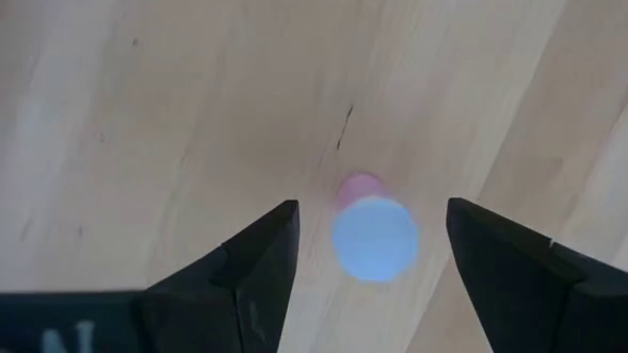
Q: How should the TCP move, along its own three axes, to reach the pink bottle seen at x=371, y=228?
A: Left 0.001 m, down 0.000 m and back 0.005 m
